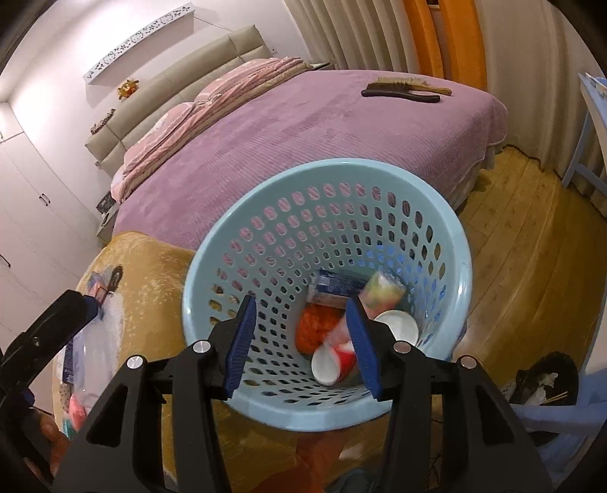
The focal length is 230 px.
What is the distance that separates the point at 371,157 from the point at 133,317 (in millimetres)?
558

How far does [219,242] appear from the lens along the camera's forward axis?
0.873 feet

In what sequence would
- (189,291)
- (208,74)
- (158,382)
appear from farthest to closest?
1. (208,74)
2. (189,291)
3. (158,382)

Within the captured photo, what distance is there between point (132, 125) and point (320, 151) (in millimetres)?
1905

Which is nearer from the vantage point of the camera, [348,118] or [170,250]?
[170,250]

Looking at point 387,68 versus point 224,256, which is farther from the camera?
point 387,68

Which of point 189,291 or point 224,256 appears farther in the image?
point 224,256

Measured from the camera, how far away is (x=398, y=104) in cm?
63.7

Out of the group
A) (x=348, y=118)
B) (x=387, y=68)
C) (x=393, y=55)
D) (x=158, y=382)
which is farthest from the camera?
(x=387, y=68)

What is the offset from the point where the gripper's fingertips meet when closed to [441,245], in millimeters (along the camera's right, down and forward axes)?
(118, -38, 47)

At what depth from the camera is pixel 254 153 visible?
0.750 meters

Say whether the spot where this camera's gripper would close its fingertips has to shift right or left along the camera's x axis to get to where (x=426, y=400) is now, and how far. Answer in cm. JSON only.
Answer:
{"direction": "right", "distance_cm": 3.5}

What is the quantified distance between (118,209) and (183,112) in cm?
107.9

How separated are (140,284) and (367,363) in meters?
0.268

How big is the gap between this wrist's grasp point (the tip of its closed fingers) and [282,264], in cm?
21.7

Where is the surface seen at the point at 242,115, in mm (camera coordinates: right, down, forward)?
(-355, -767, 1174)

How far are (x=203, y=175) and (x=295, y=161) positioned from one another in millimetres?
425

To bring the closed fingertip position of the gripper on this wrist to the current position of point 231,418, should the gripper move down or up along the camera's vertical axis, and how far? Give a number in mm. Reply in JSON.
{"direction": "down", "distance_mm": 127}

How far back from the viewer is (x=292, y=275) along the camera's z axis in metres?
0.359

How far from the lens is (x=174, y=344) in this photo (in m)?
0.177

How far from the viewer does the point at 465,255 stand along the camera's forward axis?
143 mm

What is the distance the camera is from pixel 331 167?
25.8cm

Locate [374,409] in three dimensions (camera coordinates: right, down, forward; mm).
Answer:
(42, 96, 108)

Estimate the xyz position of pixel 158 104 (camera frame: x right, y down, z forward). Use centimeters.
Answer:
(-126.3, -123.4, 145.8)

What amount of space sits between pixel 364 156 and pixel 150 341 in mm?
556

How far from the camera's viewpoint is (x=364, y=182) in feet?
0.829

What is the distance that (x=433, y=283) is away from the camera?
0.202 m
